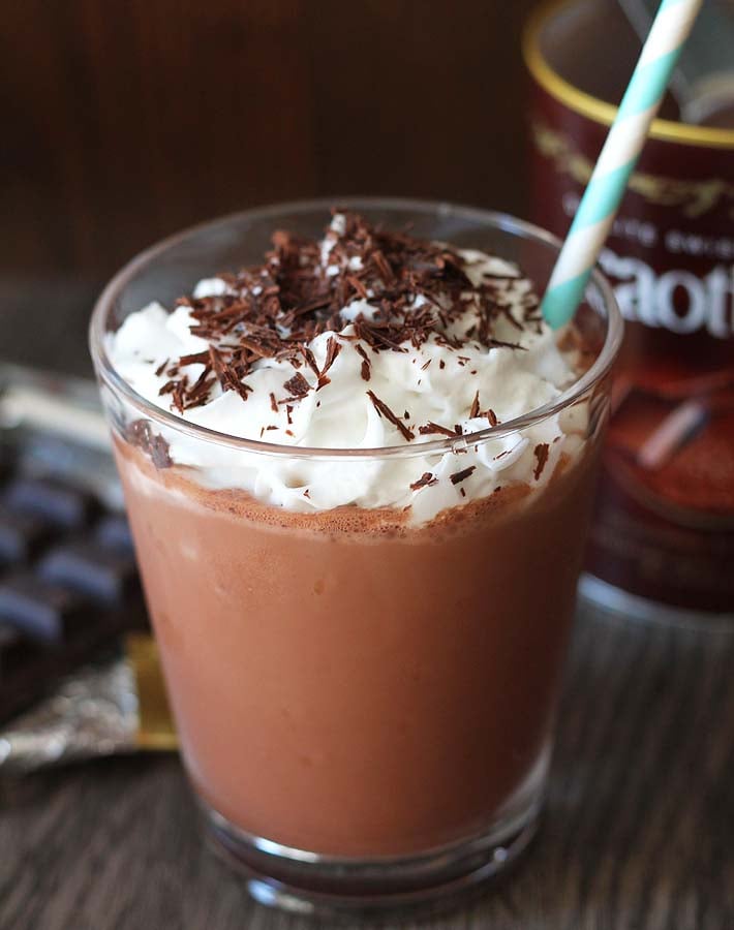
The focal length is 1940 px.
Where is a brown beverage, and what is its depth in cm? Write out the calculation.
Location: (361, 549)
Opposite edges: (350, 218), (371, 900)
Size in pixels = √((371 − 350)² + (900 − 218)²) = 682 px
Real size ≈ 10.9 cm
Distance from the camera = focal length × real size / size in pixels = 1940 × 10.9 / 682 = 31.0 cm
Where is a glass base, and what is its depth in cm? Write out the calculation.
Location: (371, 874)
Opposite edges: (235, 868), (511, 865)
Size in pixels = √((511 − 235)² + (868 − 865)²) = 276 px
Real size ≈ 4.9 cm
Distance from the camera = focal length × real size / size in pixels = 1940 × 4.9 / 276 = 34.4 cm
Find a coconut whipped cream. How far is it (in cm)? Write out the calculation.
Location: (358, 371)
Opposite edges: (110, 359), (573, 379)
Size in pixels = √((573 − 110)² + (379 − 359)²) = 463 px
Real size ≈ 7.2 cm
Distance from the camera = focal length × real size / size in pixels = 1940 × 7.2 / 463 = 30.2 cm
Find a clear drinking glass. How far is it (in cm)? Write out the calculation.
Location: (355, 608)
Opposite edges: (308, 205), (391, 907)
Size in pixels = √((391 − 308)² + (907 − 205)²) = 707 px
Real size ≈ 11.6 cm
Distance from the camera = focal length × real size / size in pixels = 1940 × 11.6 / 707 = 31.8 cm
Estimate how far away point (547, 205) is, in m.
0.39
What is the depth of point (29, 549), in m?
0.41
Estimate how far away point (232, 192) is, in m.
0.49
